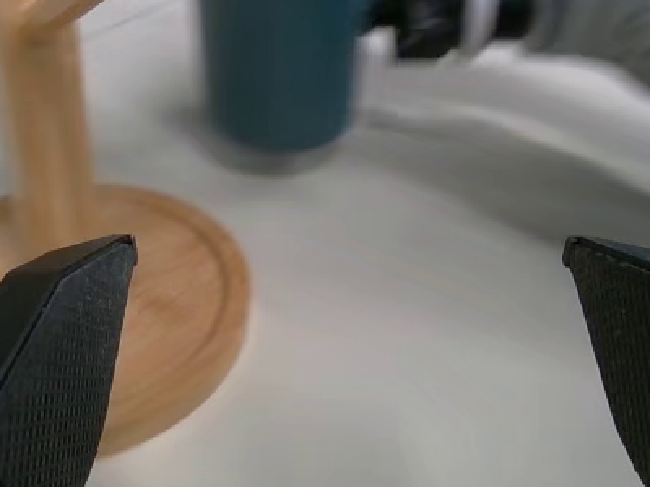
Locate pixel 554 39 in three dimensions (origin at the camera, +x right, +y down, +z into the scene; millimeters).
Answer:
(114, -102, 321)

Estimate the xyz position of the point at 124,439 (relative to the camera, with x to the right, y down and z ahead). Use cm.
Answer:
(-5.9, 5.8, 19.0)

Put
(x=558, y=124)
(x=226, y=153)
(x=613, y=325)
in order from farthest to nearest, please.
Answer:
(x=558, y=124), (x=226, y=153), (x=613, y=325)

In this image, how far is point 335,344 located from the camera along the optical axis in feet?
0.77

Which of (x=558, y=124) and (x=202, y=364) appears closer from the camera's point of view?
(x=202, y=364)

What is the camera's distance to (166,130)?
33.2 cm

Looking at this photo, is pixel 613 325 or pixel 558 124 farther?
pixel 558 124

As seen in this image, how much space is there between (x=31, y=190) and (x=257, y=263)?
101 millimetres

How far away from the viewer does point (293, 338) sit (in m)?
0.23

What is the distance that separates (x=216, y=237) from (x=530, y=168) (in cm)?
18.2

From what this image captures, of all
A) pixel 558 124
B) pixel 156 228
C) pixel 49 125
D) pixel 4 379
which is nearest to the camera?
pixel 4 379

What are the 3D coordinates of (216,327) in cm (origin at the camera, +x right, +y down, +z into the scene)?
(-3.7, 2.8, 21.9)

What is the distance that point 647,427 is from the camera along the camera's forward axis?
0.272ft

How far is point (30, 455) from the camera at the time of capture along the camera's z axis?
0.212ft

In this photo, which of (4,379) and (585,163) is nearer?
(4,379)

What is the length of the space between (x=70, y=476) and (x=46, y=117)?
12.4 centimetres

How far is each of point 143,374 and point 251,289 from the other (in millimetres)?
62

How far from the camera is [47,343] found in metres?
0.07

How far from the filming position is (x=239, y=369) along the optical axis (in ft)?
0.72

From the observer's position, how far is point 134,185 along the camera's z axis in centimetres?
29.3

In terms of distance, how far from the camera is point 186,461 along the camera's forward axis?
0.625 feet

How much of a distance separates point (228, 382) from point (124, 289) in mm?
127

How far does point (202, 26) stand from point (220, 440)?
17.7 centimetres
